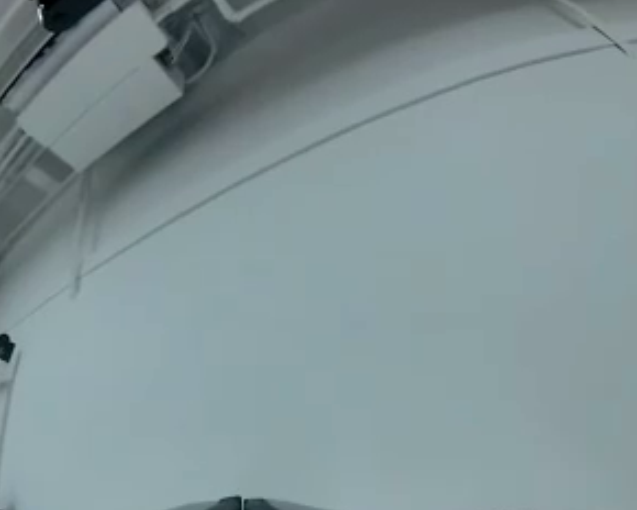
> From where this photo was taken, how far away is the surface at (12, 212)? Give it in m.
2.029m
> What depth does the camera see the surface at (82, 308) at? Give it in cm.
128.3cm
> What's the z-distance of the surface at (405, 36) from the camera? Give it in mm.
1412mm
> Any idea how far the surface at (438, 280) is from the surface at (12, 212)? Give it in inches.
119.3in
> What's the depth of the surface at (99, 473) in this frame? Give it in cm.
78.0cm
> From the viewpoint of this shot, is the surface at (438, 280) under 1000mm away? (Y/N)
Y
